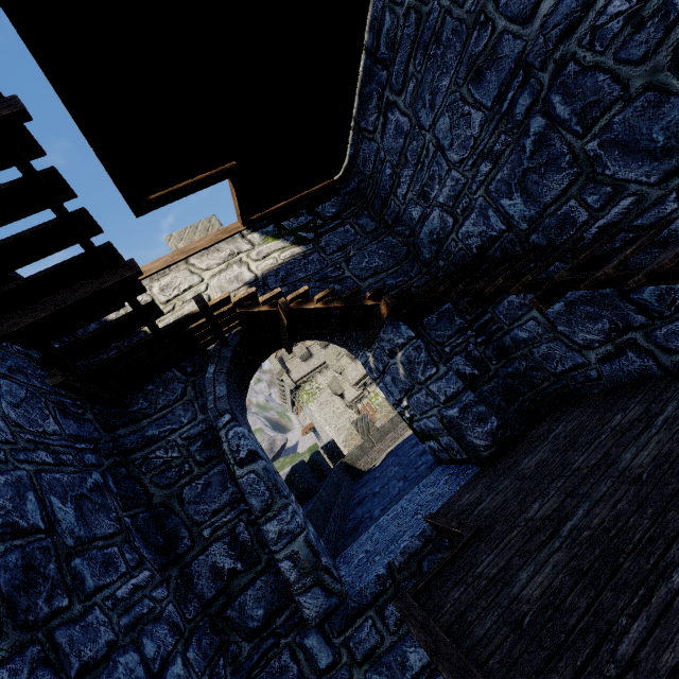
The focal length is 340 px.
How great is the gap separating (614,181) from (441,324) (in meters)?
3.19

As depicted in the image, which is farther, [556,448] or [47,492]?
[556,448]

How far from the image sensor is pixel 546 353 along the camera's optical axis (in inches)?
209

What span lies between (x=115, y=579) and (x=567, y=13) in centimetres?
670

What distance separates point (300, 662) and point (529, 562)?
3.34m

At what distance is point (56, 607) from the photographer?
98.6 inches

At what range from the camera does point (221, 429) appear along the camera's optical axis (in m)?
4.97

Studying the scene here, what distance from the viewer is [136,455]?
4.79m

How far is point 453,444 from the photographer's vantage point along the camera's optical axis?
19.8 feet

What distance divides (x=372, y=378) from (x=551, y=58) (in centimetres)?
583

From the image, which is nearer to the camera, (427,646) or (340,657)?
(427,646)

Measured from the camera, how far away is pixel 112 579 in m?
3.23

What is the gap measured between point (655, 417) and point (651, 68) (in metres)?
3.11

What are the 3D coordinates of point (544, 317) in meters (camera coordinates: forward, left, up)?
(4.98, -3.01, 0.32)

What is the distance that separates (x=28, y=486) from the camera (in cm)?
296

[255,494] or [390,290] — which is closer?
[255,494]

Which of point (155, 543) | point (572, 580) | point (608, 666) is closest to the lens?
point (608, 666)

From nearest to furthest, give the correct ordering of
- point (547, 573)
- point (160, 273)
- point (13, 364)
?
point (547, 573)
point (13, 364)
point (160, 273)

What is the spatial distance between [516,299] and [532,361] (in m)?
1.17

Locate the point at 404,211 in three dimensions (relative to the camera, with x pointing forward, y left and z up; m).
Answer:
(6.24, -1.20, 2.35)

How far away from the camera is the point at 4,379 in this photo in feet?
11.7

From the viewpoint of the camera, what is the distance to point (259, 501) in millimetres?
4574

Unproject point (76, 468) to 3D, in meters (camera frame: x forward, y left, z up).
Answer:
(3.78, 2.92, -1.44)
